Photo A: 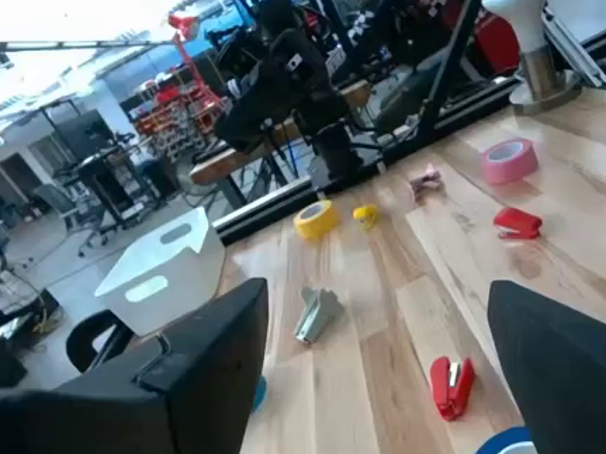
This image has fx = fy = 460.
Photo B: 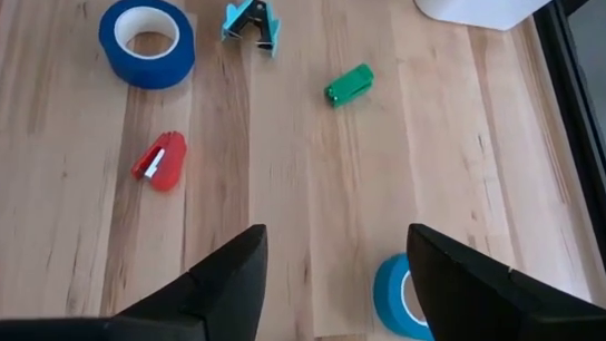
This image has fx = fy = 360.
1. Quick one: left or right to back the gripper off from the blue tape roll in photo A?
Left
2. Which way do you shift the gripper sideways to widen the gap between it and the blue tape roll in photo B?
Right
